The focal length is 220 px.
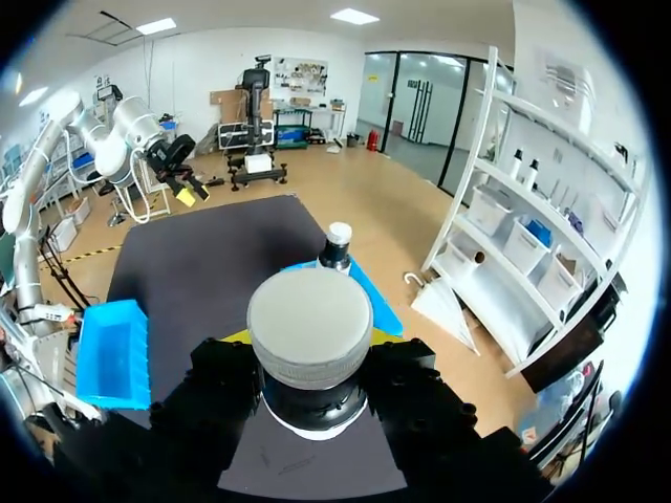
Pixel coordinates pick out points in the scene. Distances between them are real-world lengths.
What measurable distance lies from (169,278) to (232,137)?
3.380 m

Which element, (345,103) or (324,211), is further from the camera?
(345,103)

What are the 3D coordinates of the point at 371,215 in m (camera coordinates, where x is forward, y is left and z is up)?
(2.314, -0.516, 0.320)

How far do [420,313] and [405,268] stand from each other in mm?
453

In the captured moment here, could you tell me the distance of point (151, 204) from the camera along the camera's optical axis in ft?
6.722

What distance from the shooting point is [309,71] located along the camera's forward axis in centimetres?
335.8

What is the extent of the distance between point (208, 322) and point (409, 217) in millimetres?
2371

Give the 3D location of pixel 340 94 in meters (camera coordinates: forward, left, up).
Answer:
(3.953, -0.365, 3.229)

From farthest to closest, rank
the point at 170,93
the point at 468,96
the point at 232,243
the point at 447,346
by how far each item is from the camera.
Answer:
the point at 170,93
the point at 468,96
the point at 447,346
the point at 232,243

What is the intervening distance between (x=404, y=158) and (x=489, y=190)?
9.520 feet

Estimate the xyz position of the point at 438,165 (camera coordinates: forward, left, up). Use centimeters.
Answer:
(311.4, -189.2, 131.8)

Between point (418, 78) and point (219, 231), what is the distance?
3999mm

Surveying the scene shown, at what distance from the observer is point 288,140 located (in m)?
3.769

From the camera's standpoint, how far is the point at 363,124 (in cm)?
436.7

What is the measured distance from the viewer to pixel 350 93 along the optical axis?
4.011 m

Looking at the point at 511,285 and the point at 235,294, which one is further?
the point at 511,285

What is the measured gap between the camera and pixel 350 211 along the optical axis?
7.634ft

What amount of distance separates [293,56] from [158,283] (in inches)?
176.04

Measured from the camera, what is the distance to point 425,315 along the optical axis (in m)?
1.371

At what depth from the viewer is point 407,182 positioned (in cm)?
315.2

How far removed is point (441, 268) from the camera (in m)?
1.503

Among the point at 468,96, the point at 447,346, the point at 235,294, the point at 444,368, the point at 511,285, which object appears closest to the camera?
the point at 235,294

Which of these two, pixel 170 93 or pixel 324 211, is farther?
pixel 170 93
